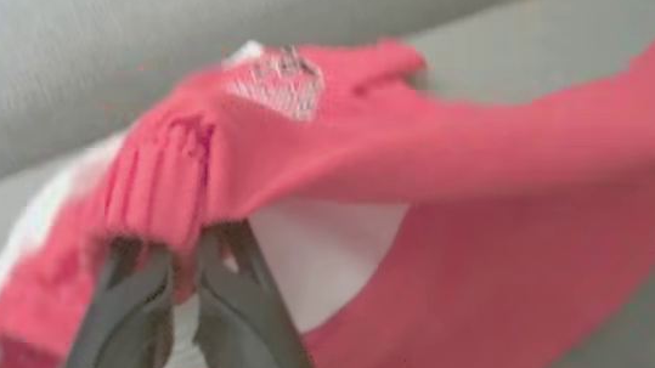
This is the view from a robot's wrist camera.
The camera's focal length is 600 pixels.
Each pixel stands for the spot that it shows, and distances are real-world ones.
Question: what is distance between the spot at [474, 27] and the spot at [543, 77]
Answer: 0.068 metres or so.

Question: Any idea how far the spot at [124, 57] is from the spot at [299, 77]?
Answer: ~0.171 metres

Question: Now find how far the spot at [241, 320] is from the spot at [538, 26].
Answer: Best guess: 0.345 metres.

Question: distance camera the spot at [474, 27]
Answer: It's roughly 0.383 metres from the lens.

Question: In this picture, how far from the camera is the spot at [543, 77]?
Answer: 0.333 metres from the camera.

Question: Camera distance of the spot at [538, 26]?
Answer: Somewhere near 0.375 metres.

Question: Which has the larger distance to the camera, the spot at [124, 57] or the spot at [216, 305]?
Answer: The spot at [124, 57] lies farther out.

